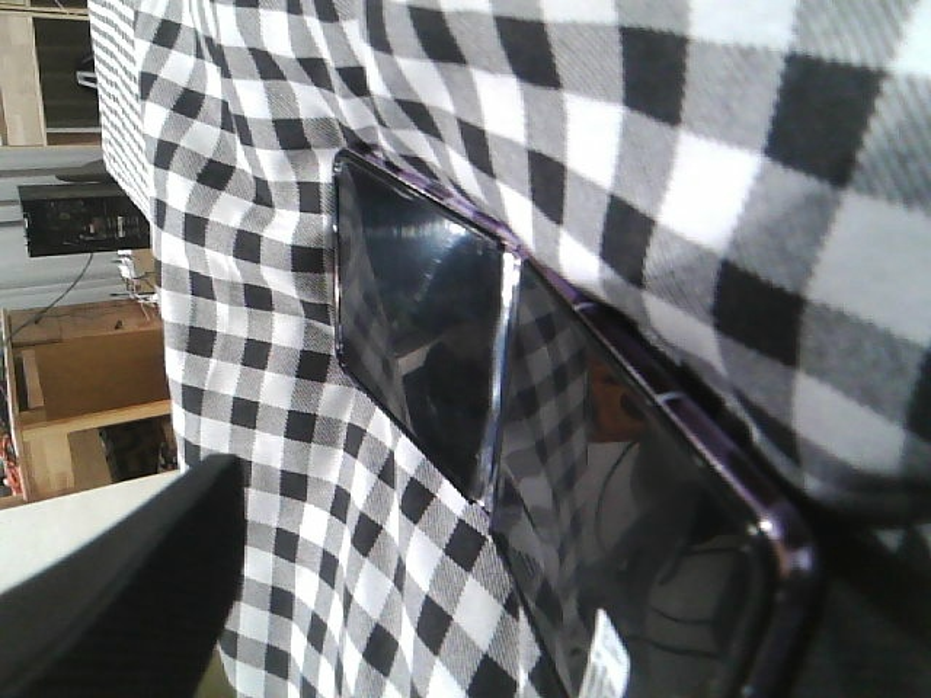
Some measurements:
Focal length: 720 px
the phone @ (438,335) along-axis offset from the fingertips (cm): 6.1
